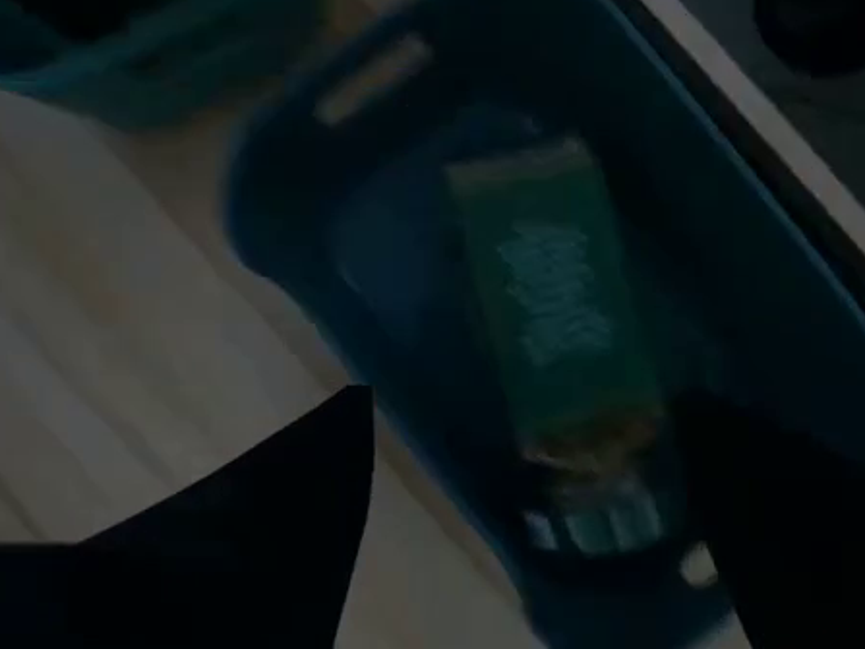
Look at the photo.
### In gripper-forward terms, how far away is the green-labelled jar @ <550, 320> from the tips?
Around 50 millimetres

### Could you tell me how far to the left or right the green-labelled jar @ <550, 320> is from the fingers?
Right 8 millimetres

